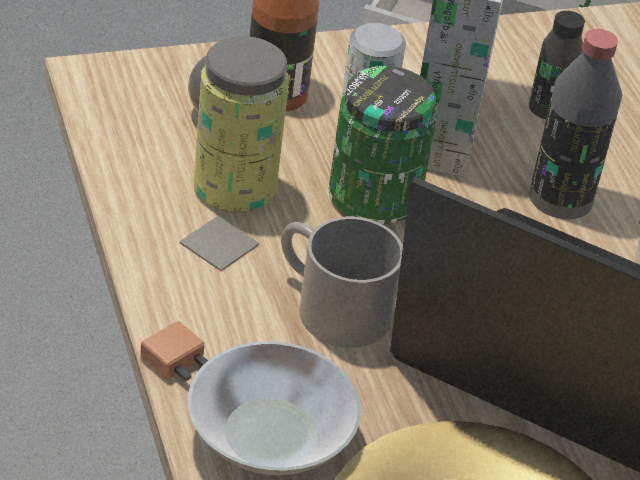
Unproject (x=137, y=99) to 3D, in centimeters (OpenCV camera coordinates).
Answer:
(-18.2, -14.0, 178.0)

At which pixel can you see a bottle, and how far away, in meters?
(556, 58), 1.774 meters

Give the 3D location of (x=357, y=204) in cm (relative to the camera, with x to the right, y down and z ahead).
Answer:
(3.5, -3.3, 165.9)

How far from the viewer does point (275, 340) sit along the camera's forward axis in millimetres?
1550

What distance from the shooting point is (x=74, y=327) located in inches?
107.32

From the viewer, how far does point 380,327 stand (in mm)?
1551

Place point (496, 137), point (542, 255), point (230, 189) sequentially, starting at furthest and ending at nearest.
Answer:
point (496, 137) → point (230, 189) → point (542, 255)

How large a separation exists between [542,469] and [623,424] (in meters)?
0.07

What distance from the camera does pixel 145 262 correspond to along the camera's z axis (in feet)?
5.27

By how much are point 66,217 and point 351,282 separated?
1477mm

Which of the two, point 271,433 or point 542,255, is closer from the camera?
point 542,255

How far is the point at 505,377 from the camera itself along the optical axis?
148.4 centimetres

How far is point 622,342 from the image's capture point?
1.38 metres

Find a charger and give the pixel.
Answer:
[173,351]

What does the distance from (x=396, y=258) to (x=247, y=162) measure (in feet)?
0.57

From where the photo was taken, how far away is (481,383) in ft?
4.94

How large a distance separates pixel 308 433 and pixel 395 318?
0.409 feet

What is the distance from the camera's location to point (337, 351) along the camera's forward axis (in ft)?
5.08

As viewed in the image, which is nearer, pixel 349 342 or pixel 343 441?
pixel 343 441
